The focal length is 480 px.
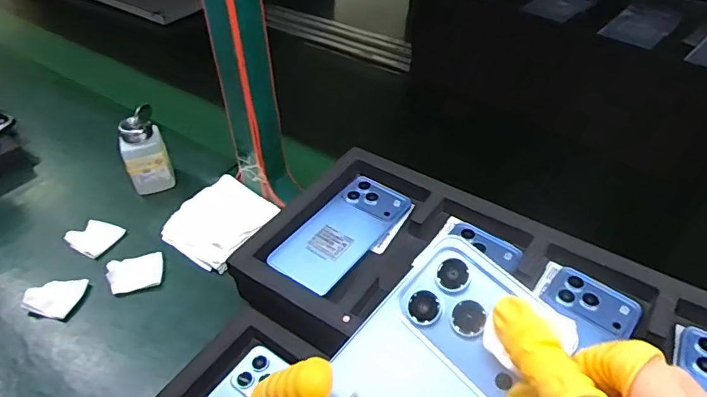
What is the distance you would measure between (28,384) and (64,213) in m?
0.23

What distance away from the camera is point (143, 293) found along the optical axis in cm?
54.4

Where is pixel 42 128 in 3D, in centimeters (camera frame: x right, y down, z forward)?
(-50.5, -11.3, 77.8)

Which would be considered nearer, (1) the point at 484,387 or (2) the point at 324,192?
(1) the point at 484,387

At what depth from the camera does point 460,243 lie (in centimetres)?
23.1

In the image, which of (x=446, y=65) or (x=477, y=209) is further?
(x=446, y=65)

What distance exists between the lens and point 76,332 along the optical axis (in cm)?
51.2

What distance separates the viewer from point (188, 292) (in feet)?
1.79

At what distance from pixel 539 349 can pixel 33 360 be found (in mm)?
512

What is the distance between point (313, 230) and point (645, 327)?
0.32m

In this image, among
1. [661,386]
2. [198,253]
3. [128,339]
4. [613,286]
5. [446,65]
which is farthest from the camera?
[446,65]

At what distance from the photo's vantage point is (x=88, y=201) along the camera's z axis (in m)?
0.64

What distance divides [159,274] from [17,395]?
0.17 meters

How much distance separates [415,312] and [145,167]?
1.693 feet

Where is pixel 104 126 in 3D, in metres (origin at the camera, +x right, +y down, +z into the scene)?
(-0.439, -0.126, 0.844)

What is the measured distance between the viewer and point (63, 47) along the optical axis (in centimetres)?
83.5

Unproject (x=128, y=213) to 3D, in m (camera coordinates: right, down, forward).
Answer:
(-0.295, 0.020, 0.629)

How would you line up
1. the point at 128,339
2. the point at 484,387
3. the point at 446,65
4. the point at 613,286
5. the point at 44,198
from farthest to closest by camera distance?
the point at 446,65 → the point at 44,198 → the point at 128,339 → the point at 613,286 → the point at 484,387

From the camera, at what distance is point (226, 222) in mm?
624

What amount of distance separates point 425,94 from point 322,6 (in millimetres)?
893

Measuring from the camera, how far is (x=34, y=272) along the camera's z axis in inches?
22.40

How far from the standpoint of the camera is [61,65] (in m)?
0.83

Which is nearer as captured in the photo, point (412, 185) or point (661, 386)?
point (661, 386)
